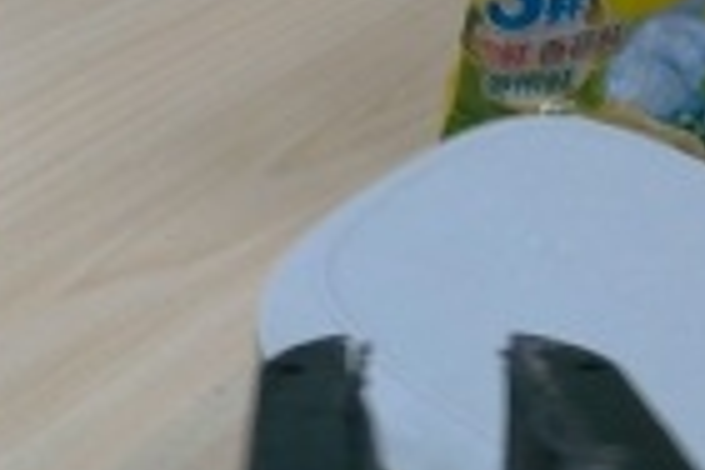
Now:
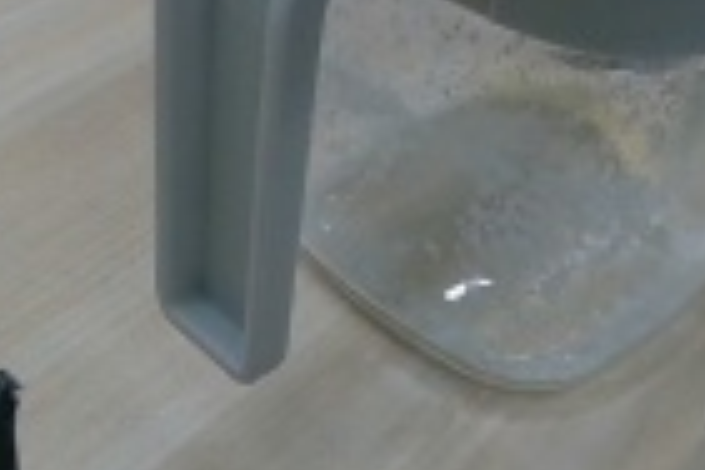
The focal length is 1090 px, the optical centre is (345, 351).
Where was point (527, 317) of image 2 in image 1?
out of view
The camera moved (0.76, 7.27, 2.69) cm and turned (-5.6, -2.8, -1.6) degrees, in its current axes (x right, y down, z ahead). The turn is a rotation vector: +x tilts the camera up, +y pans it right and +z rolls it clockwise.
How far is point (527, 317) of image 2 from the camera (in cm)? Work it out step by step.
Same point in image 1: out of view, so can't triangulate
Estimated depth ≈ 17.3 cm
